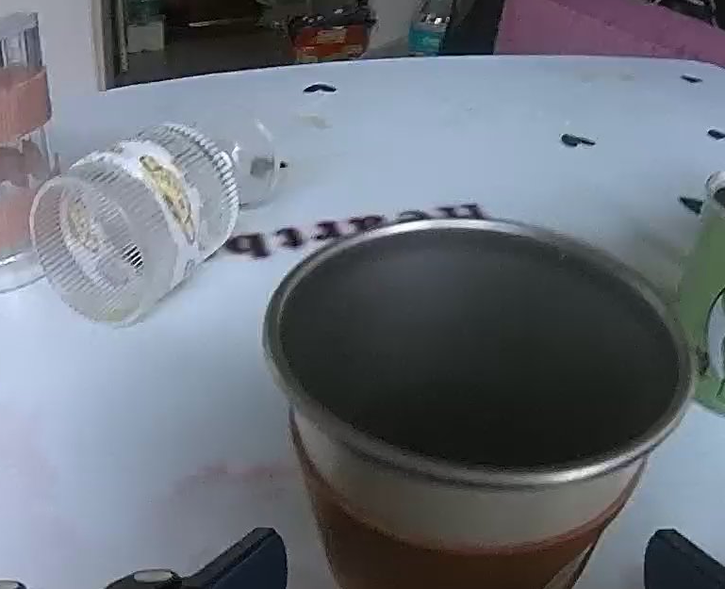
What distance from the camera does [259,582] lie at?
0.409ft

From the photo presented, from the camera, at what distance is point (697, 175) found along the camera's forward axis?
465 mm

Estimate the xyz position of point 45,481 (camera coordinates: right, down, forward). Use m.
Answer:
(-0.115, 0.062, 0.227)

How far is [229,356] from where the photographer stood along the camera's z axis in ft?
0.935

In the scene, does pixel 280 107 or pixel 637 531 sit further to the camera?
pixel 280 107

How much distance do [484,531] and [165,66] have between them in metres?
3.710

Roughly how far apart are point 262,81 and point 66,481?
46.1 centimetres

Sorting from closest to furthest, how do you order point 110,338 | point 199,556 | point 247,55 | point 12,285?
point 199,556 → point 110,338 → point 12,285 → point 247,55

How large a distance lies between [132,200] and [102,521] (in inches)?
5.04

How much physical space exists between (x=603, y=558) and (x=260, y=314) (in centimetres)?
17.9

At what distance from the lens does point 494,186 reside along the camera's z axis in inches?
16.79

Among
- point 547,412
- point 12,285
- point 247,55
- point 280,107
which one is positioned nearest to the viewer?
point 547,412

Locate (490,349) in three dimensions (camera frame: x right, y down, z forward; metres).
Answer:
(0.030, 0.013, 0.162)

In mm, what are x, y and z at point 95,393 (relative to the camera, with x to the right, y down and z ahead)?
(-107, 37, 266)

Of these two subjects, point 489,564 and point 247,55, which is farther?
point 247,55

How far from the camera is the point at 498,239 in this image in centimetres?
15.9

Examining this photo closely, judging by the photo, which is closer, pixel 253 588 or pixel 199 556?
pixel 253 588

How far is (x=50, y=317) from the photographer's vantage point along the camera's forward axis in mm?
310

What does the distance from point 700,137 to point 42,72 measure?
49.6 cm

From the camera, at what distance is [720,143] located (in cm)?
53.0

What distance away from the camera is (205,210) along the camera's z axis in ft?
0.993

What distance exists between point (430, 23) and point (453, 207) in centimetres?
196.5

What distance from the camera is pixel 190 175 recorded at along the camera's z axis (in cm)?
29.7
